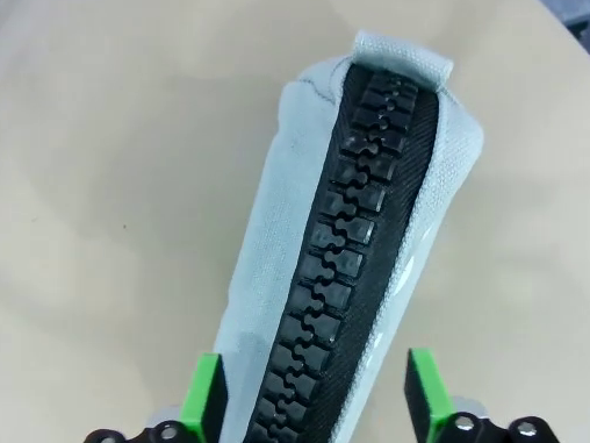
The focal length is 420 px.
The depth of the pouch near 268,264 is 7.0 inches.
The depth of the surface at 122,440 is 3.7 inches.
The surface at 422,393 lies at roughly 4.6 inches from the camera.
In camera coordinates, the surface at 330,415 has a depth of 4.6 inches.
